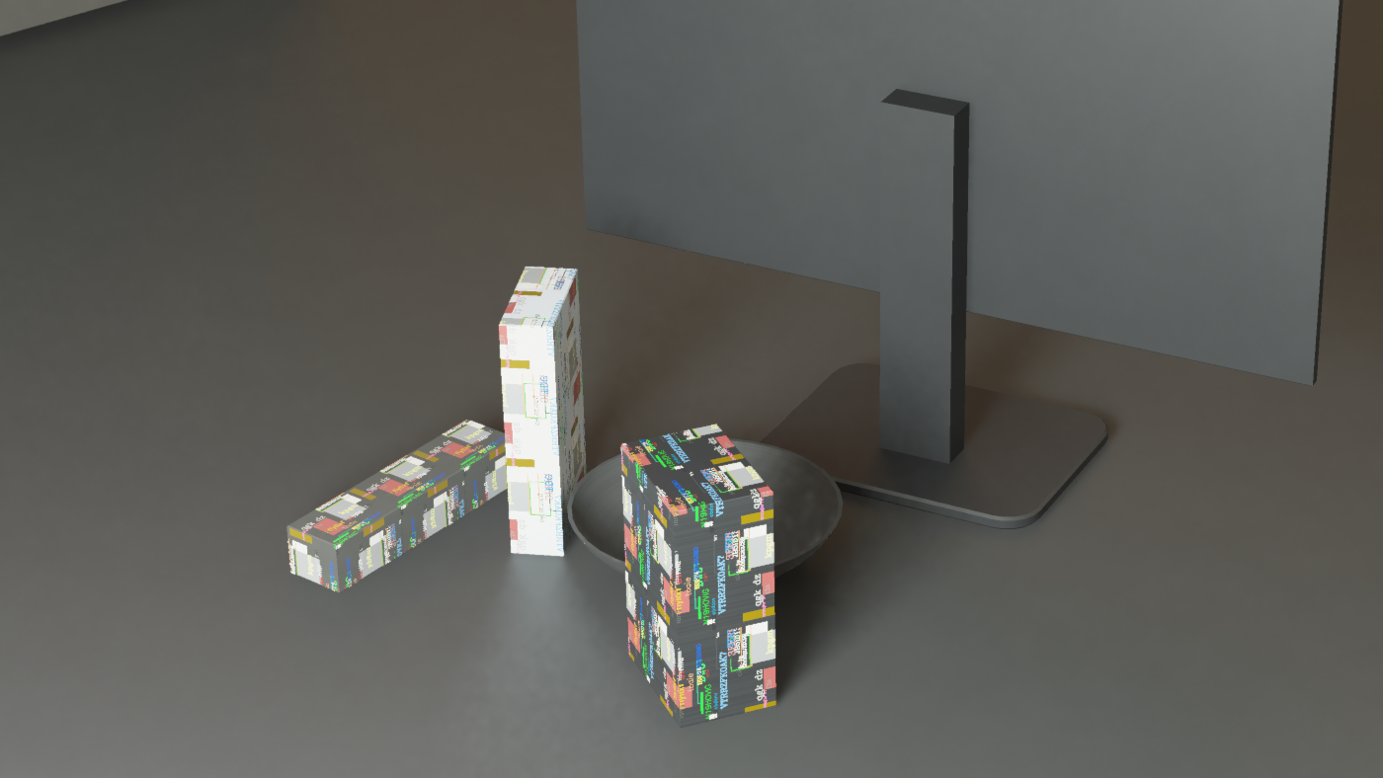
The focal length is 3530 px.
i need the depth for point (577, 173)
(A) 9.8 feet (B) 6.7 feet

(A)

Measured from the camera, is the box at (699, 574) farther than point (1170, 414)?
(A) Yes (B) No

(B)

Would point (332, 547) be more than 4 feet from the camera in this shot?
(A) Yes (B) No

(A)

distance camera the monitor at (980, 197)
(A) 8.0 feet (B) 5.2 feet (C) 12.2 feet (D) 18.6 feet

(A)

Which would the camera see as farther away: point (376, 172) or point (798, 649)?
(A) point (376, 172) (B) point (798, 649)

(A)

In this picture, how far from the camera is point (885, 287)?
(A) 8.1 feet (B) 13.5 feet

(A)

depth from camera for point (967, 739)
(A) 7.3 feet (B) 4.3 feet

(A)

